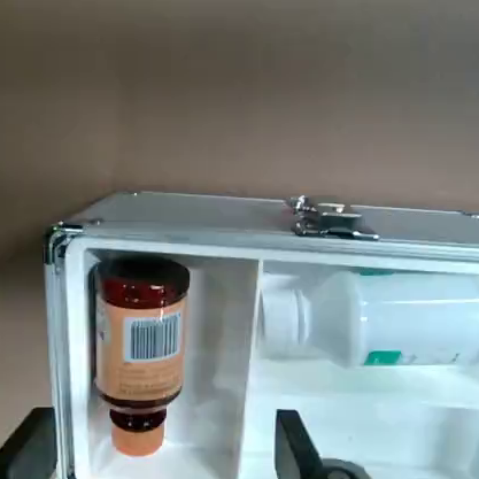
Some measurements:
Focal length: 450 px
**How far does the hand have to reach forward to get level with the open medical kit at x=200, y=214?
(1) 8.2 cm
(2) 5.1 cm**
1

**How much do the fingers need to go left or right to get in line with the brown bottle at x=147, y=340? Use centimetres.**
Left 1.2 cm.

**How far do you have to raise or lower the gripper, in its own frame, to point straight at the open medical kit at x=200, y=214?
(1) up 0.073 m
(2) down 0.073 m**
1

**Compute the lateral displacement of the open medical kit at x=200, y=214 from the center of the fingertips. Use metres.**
Right 0.011 m.

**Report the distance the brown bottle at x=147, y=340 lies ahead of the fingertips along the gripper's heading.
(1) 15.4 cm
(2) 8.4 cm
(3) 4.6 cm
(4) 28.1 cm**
3

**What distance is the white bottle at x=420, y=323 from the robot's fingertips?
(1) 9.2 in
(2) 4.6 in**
2

